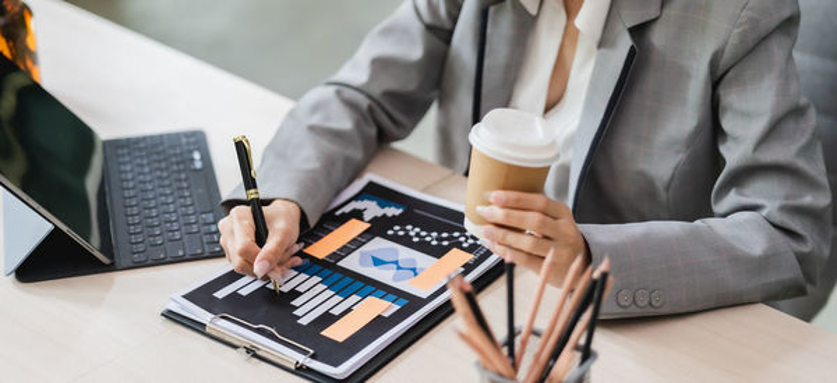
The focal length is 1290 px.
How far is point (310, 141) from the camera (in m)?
1.564
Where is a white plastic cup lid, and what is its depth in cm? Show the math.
Pixel: (515, 138)
Edge pixels: (473, 127), (558, 149)
Size in pixels = sqrt((558 - 473)^2 + (149 - 127)^2) = 88 px
True size: about 8.1 cm
Depth = focal length * true size / size in pixels = 1290 * 8.1 / 88 = 118.7 cm
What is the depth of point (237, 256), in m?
1.357
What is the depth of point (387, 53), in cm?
165.3
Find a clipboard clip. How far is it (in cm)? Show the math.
Pixel: (253, 346)
Edge pixels: (207, 322), (304, 360)
Size in pixels = sqrt((304 - 207)^2 + (360 - 322)^2) = 104 px
True size: about 10.3 cm
Depth = focal length * true size / size in pixels = 1290 * 10.3 / 104 = 127.8 cm
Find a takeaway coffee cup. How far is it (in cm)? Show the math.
Pixel: (507, 159)
Edge pixels: (465, 227), (536, 116)
Size in pixels = sqrt((536 - 465)^2 + (227 - 116)^2) = 132 px
True size: about 12.3 cm
Depth = focal length * true size / size in pixels = 1290 * 12.3 / 132 = 120.2 cm
